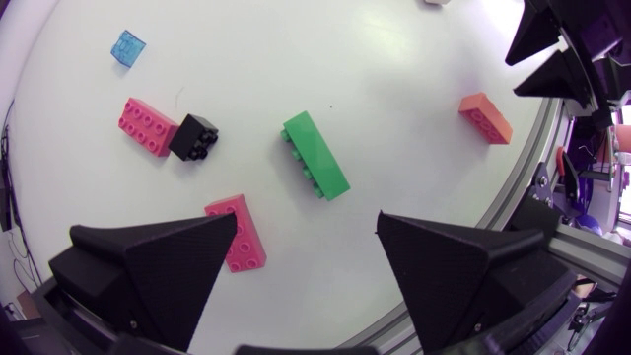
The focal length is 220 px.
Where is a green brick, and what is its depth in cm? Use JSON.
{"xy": [301, 133], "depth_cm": 15.1}
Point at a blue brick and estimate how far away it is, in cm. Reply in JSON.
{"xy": [128, 48], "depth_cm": 15.3}
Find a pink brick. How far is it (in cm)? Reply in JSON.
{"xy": [150, 127], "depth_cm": 15.9}
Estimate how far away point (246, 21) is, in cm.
17.5
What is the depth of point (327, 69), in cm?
18.0
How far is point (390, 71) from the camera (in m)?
0.181
